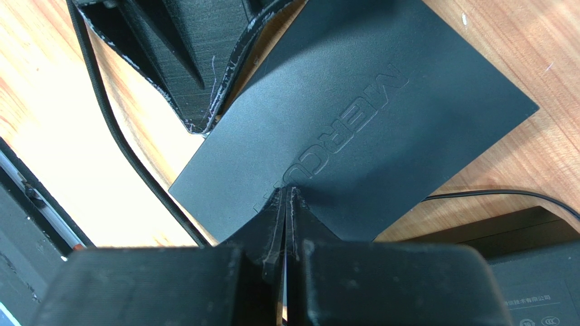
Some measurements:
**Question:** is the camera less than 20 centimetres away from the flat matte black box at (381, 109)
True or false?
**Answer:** true

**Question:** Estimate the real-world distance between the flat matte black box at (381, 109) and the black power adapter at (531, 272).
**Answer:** about 9.0 centimetres

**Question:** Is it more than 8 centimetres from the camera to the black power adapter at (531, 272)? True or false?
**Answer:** true

